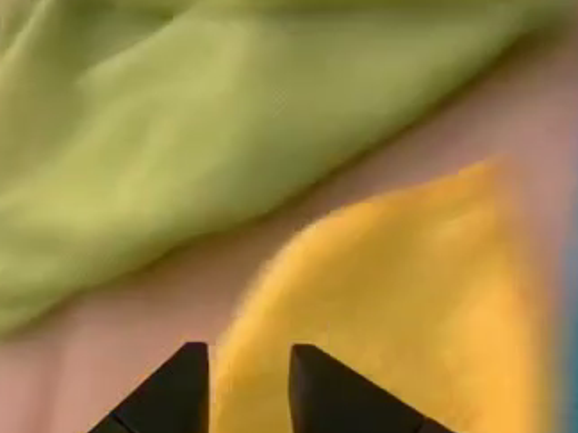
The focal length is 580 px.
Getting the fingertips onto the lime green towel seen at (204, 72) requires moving 1.1 centimetres to the left, 5.2 centimetres up and 13.9 centimetres forward.
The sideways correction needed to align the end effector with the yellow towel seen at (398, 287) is 5.1 centimetres to the right.
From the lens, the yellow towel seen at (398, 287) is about 18.2 centimetres away.
